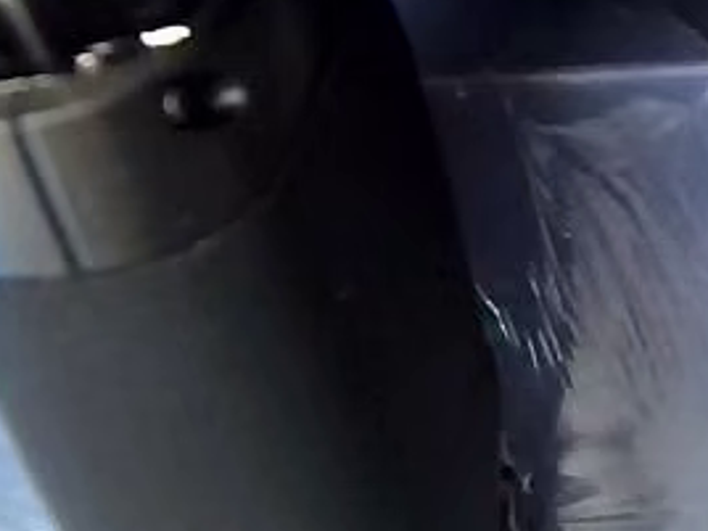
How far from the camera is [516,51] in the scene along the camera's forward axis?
0.069 m

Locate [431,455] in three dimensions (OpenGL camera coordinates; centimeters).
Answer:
(0.6, -1.5, -6.6)

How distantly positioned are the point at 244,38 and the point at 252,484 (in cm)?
3.1

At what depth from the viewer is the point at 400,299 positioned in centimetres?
6.1

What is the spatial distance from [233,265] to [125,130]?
1.1 cm

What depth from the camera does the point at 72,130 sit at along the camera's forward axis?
45 mm

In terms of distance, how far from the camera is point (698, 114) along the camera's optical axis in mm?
63

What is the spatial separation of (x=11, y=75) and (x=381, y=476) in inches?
1.46

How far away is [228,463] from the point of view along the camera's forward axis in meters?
0.059

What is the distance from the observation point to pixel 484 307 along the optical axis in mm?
85

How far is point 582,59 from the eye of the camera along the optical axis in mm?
65

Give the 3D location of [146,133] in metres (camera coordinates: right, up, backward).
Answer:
(-0.011, 0.007, -0.047)

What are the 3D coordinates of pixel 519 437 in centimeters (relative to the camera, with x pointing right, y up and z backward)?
(2.0, -2.1, -9.8)

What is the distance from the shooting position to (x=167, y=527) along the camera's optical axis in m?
0.062

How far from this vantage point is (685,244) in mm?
73
